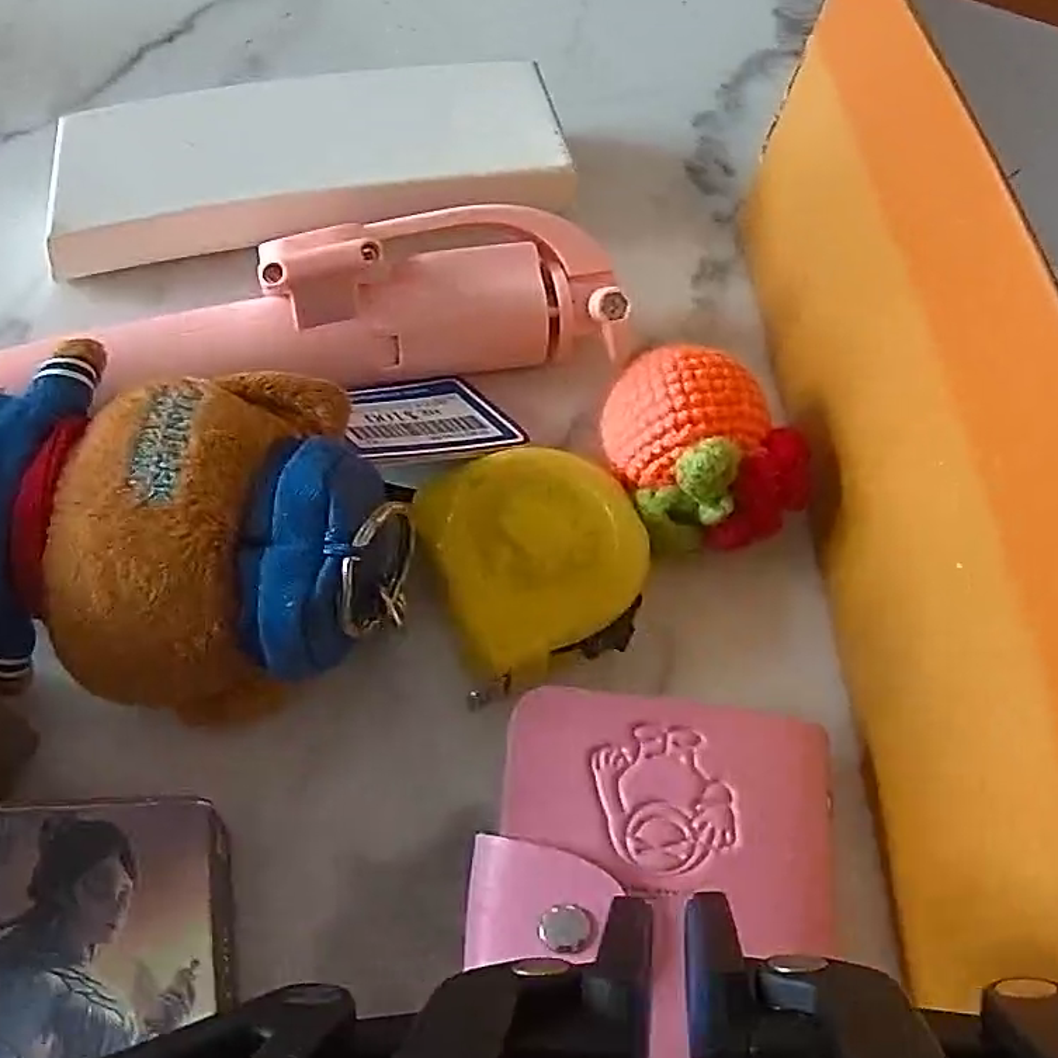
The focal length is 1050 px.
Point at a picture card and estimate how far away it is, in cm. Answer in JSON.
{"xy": [94, 937], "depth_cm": 17.2}
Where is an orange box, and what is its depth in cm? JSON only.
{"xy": [999, 519], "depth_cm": 18.9}
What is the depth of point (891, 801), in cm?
23.7
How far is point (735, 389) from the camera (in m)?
0.24
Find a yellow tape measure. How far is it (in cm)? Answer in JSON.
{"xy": [537, 558], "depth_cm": 23.2}
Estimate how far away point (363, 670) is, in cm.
23.2
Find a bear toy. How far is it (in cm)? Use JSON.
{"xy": [170, 547], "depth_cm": 17.8}
